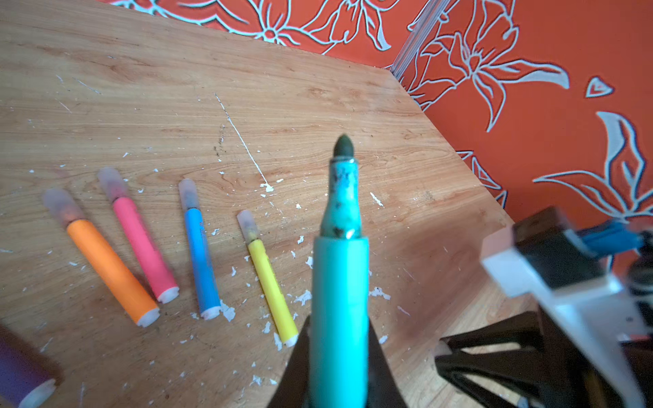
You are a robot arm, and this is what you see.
depth reading for the surface at (254, 158) (centimetres): 31.4
pixel of the green pen: (339, 275)
the surface at (78, 377) to the surface at (120, 324) dist (centimetres): 3.1
orange pen in view: True.
